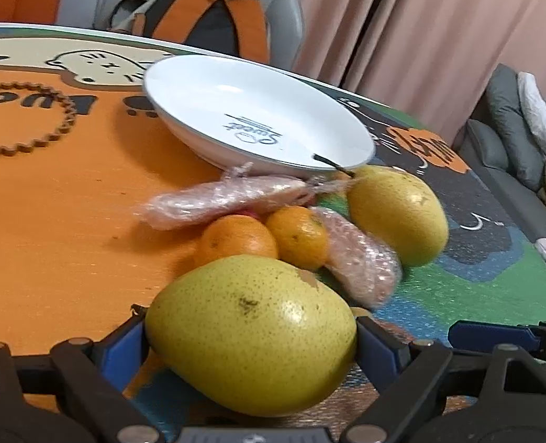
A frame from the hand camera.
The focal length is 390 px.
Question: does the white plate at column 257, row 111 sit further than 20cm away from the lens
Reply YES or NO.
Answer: YES.

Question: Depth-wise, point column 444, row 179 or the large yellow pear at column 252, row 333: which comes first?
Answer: The large yellow pear at column 252, row 333.

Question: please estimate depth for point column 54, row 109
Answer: 28.2cm.

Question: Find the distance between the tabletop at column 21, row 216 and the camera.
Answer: 18.8cm.

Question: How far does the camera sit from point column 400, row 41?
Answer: 158.6cm.

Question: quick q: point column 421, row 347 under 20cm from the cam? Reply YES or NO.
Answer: YES.

